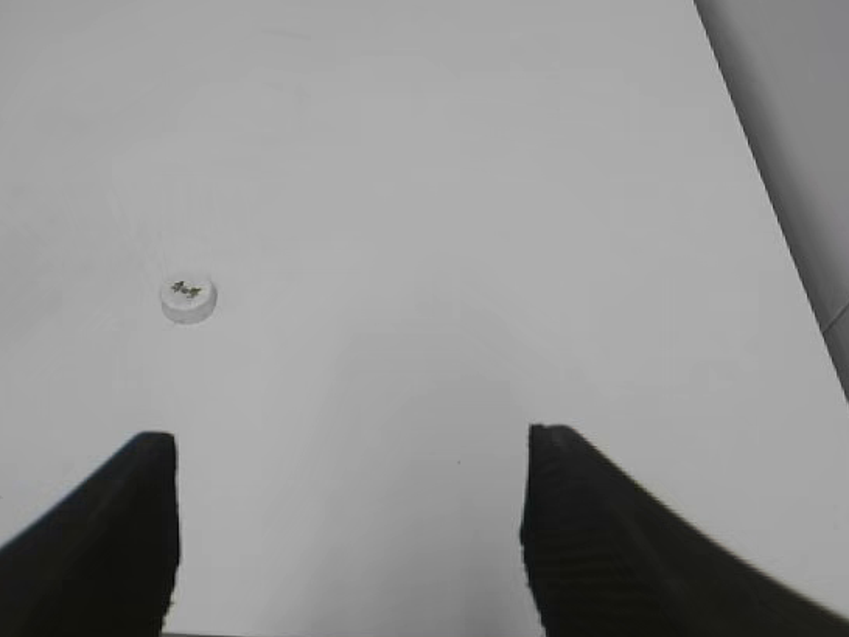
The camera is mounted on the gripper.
<question>How far to go forward till I'm level with the cap at pixel (x=187, y=297) in mm?</question>
<answer>293 millimetres</answer>
<question>How far does the cap at pixel (x=187, y=297) sit to either side of the jaws in mm?</question>
<answer>left: 89 millimetres</answer>
